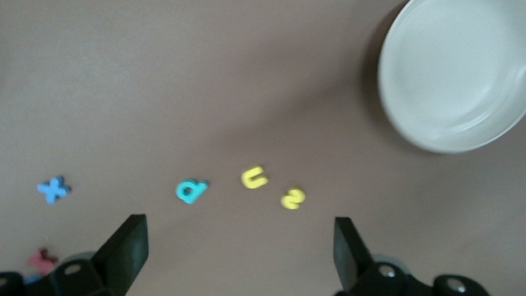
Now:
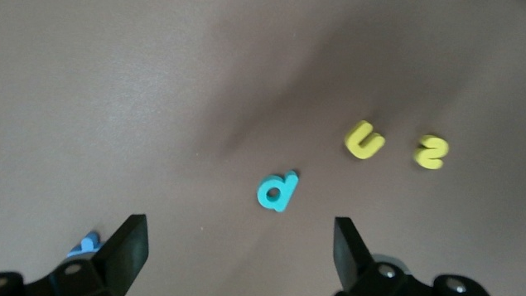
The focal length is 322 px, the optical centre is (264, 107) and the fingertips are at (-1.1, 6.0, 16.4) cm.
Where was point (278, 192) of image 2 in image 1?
[190, 190]
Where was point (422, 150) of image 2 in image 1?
[288, 195]
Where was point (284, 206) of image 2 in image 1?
[192, 201]
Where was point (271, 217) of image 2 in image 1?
[182, 205]
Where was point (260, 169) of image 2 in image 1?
[183, 172]
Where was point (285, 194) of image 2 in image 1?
[195, 193]
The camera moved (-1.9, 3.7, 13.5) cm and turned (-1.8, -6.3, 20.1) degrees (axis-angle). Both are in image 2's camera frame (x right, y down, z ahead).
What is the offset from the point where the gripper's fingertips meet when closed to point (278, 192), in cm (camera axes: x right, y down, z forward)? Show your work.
Match in image 1: (190, 190)
Lens distortion: small
Corrected for the turn = (190, 190) rotated by (1.8, 6.3, -20.1) degrees = (257, 192)
Parallax in x = 257 - 278 = -21 px
Pixels from centre = 257 - 264 = -7 px
Depth = (focal length * move right - pixels from centre * move ahead) / parallax = (322 * (-1.9) - (-7) * 13.5) / (-21) = (-611.8 - (-94.5)) / (-21) = -517.3 / (-21) = 24.6 cm
Right of the camera = (x - centre x) * depth / focal length = (278 - 264) * 24.6 / 322 = 1.1 cm
Down from the camera = (y - centre y) * depth / focal length = (192 - 107) * 24.6 / 322 = 6.5 cm
Offset = (right, down, depth) - fingertips = (1.1, 6.5, 24.6) - (-1.1, 6.0, 16.4) = (2.2, 0.5, 8.2) cm
Between the fingers? no
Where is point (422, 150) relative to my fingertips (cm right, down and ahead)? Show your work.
Match in image 1: (288, 195)
Lens distortion: small
Corrected for the turn = (288, 195) rotated by (1.8, 6.3, -20.1) degrees = (351, 166)
Parallax in x = 351 - 422 = -71 px
Pixels from centre = 351 - 264 = 87 px
Depth = (focal length * move right - pixels from centre * move ahead) / parallax = (322 * (-1.9) - 87 * 13.5) / (-71) = (-611.8 - 1174.5) / (-71) = -1786.3 / (-71) = 25.2 cm
Right of the camera = (x - centre x) * depth / focal length = (422 - 264) * 25.2 / 322 = 12.4 cm
Down from the camera = (y - centre y) * depth / focal length = (150 - 107) * 25.2 / 322 = 3.4 cm
Offset = (right, down, depth) - fingertips = (12.4, 3.4, 25.2) - (-1.1, 6.0, 16.4) = (13.5, -2.6, 8.8) cm
Between the fingers? no
